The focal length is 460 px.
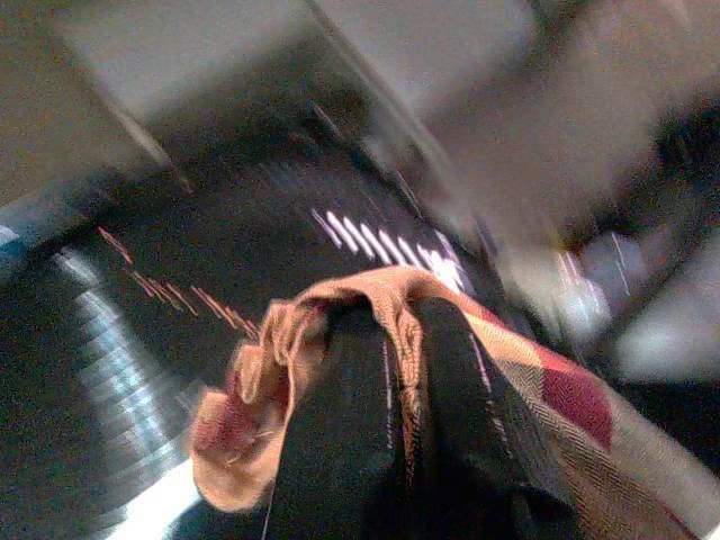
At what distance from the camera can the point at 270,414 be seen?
107 millimetres

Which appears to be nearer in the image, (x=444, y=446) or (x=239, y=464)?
(x=444, y=446)

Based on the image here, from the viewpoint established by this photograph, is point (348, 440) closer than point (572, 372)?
Yes

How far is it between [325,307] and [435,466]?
0.037 meters

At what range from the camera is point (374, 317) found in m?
0.082

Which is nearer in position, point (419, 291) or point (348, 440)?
point (348, 440)

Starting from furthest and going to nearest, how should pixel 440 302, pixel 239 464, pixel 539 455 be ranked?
pixel 239 464
pixel 440 302
pixel 539 455

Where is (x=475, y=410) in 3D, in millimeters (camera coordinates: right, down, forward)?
(15, 19, 63)

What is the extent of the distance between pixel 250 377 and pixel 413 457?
4.9cm

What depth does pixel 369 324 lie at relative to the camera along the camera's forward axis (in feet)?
0.264

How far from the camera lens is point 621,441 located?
9.5 centimetres

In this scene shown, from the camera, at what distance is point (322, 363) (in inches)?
2.87

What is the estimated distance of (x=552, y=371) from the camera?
0.328ft

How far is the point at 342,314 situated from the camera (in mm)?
87

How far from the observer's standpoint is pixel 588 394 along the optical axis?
0.098m

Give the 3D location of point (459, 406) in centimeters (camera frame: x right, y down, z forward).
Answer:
(1.3, 1.9, 6.3)

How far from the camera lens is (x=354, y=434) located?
0.060 m

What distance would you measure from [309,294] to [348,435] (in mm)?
36

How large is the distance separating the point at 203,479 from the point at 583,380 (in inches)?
3.59

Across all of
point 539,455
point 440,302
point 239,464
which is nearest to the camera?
point 539,455

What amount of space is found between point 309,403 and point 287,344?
1.07 inches

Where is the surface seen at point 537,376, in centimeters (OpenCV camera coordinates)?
(3.8, 2.3, 9.9)

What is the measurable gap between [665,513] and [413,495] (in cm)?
6.2
